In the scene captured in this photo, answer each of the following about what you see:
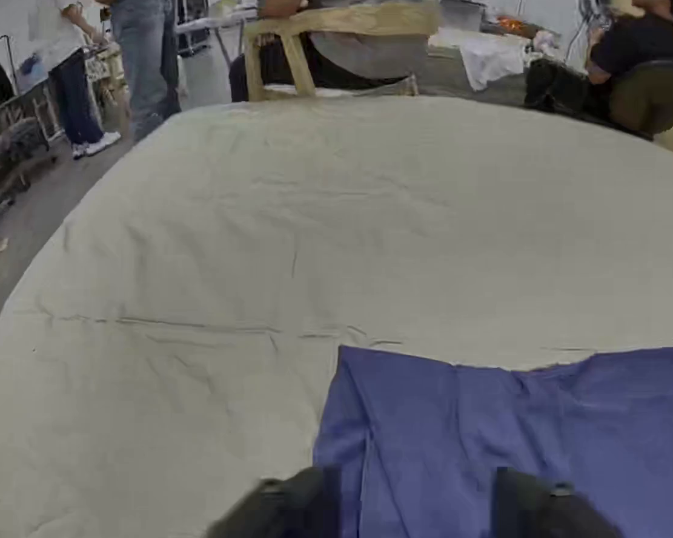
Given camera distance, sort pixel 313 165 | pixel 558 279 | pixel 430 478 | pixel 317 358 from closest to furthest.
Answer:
1. pixel 430 478
2. pixel 317 358
3. pixel 558 279
4. pixel 313 165

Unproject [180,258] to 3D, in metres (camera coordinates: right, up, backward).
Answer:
(-0.187, 0.016, -0.392)

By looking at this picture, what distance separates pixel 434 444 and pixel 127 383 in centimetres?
27.7

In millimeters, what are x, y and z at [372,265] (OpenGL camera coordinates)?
(37, 4, -354)

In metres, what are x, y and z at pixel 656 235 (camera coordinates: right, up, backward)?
(0.482, 0.074, -0.371)

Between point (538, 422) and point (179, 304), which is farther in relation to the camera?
point (179, 304)

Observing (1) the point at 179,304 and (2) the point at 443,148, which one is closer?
(1) the point at 179,304

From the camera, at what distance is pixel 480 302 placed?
1.013ft

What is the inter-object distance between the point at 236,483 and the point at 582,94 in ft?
5.298

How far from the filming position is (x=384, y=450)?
0.216 meters

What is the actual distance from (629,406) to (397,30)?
3.064 feet

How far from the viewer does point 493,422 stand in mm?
221

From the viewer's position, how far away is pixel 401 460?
8.27 inches

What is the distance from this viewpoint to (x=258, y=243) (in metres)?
0.395

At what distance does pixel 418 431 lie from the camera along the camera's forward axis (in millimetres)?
224

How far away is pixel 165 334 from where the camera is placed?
31.6 cm

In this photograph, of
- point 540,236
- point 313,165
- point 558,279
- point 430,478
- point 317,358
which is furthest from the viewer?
point 313,165

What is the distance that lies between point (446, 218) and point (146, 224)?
0.407 meters

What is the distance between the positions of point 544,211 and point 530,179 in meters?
0.090

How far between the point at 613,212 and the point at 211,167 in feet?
2.134

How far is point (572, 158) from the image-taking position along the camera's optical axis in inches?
21.21

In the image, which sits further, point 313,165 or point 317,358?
point 313,165

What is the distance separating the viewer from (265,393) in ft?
0.868
